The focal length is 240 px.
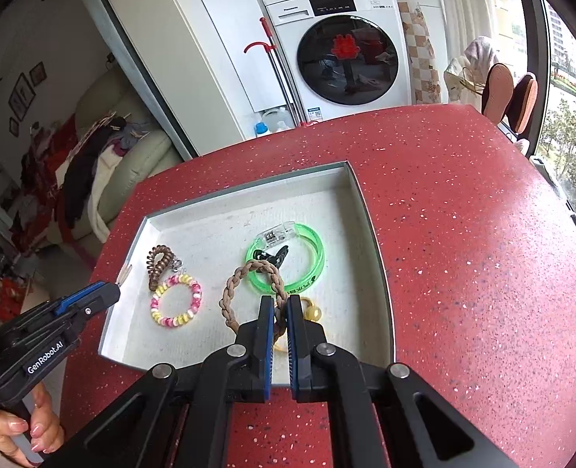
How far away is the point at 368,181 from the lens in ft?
0.893

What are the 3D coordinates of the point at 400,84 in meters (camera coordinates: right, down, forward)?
(0.589, -0.776, 0.974)

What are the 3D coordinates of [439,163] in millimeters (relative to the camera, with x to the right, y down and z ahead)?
(197, -93, 258)

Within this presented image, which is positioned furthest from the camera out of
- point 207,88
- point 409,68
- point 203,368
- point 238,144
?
point 409,68

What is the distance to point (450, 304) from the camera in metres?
0.161

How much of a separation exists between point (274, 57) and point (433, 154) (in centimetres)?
84.4

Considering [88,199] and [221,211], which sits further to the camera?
[88,199]

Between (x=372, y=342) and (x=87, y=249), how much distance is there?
1.467 meters

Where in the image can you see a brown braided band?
(233, 285)

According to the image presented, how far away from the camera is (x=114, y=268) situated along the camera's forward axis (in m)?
0.327

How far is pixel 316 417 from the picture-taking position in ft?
0.459

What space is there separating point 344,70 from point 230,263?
3.740 feet

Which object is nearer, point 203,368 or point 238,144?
point 203,368

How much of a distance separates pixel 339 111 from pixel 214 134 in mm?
655

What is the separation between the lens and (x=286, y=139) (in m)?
0.390

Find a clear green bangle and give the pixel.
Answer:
[288, 257]

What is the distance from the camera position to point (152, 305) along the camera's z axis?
0.234m

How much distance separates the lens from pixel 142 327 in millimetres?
231

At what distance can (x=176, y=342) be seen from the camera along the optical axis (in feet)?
0.681
